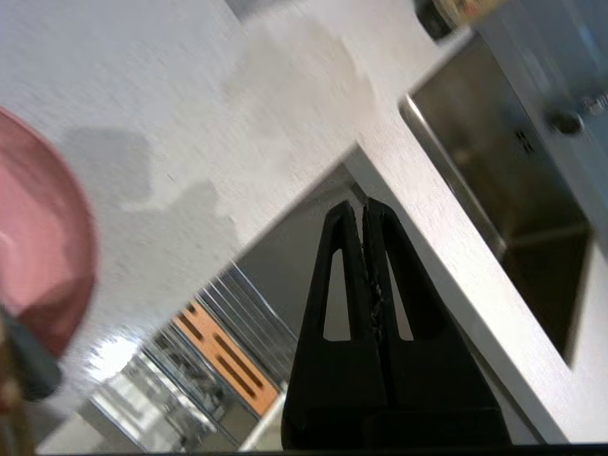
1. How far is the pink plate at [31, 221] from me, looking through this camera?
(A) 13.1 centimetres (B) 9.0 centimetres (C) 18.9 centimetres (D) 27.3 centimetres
D
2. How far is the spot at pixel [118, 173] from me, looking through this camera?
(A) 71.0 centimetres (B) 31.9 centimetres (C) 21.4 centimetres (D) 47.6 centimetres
B
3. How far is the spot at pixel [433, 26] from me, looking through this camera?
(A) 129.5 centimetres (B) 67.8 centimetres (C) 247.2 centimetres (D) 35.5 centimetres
B
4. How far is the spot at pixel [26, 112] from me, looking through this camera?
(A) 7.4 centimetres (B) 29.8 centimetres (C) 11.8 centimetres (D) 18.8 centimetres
B
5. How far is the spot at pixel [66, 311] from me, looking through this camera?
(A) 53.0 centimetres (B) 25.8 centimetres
B
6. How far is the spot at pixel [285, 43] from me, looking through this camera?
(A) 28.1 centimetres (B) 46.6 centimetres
B
